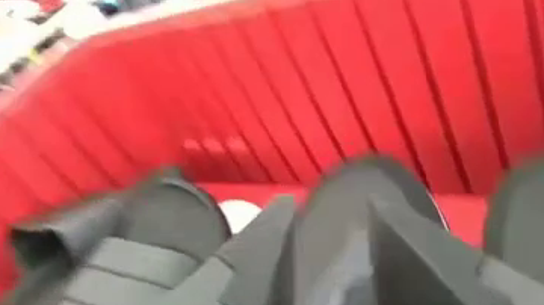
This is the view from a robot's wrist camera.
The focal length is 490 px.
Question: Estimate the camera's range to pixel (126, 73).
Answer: around 17.1 inches

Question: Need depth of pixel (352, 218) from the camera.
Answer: around 10.6 inches

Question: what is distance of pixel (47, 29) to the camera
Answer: around 84.6 inches

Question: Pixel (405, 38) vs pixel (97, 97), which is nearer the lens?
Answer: pixel (405, 38)

